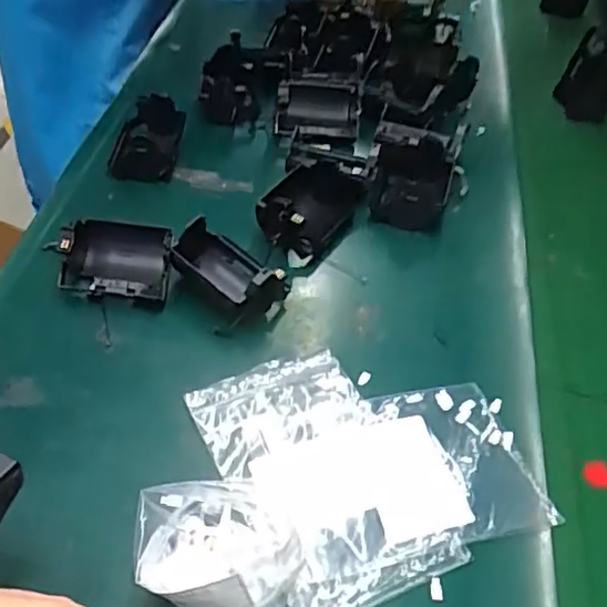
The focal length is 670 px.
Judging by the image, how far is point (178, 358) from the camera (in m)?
0.42

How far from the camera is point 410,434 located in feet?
1.27

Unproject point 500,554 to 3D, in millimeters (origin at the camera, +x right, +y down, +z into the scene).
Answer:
(100, 128, 343)

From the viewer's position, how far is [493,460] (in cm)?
38.3

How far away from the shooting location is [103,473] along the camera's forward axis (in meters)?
0.35

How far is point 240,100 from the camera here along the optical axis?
0.60 m

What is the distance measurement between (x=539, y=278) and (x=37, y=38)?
0.64 meters

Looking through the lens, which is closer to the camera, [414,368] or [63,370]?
[63,370]

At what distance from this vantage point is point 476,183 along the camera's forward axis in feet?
1.91

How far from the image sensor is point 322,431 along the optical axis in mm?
383

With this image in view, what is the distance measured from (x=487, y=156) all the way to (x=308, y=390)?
31.7 centimetres

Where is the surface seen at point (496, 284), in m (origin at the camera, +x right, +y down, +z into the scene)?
(0.134, -0.012, 0.487)

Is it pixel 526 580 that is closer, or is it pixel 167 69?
pixel 526 580

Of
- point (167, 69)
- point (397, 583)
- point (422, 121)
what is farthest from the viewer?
point (167, 69)

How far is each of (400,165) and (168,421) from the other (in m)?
0.30

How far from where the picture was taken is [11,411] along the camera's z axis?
0.36m

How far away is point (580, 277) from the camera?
1.791ft

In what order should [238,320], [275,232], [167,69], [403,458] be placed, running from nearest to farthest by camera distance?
[403,458], [238,320], [275,232], [167,69]

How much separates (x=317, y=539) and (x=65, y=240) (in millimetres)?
241

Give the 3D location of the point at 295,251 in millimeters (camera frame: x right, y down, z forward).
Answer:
(-7, -37, 491)

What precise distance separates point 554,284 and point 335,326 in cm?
19.0

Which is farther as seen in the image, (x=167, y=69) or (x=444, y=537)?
(x=167, y=69)

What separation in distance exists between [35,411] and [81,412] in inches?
1.01
